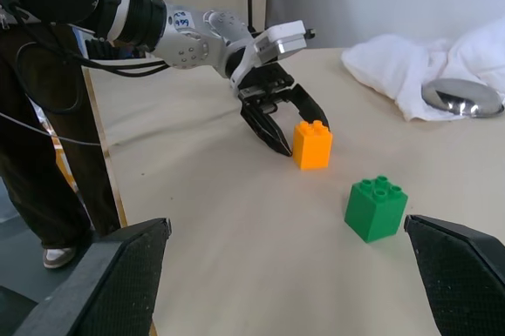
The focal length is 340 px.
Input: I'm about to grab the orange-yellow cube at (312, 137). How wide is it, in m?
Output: 0.040m
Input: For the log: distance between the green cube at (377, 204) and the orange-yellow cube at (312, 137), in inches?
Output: 4.6in
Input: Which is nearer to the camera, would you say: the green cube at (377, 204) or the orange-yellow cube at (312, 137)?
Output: the green cube
